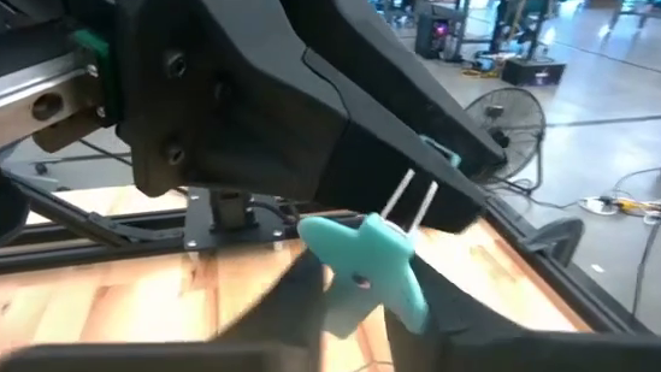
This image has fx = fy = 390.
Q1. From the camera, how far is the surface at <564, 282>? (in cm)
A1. 46.3 cm

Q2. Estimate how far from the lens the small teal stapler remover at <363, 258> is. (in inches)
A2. 3.2 in

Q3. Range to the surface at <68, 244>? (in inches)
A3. 19.1 in

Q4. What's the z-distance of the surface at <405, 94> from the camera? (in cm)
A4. 9.8 cm

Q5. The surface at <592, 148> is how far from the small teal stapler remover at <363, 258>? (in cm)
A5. 339.4 cm

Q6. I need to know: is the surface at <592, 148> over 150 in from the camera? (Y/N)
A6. N

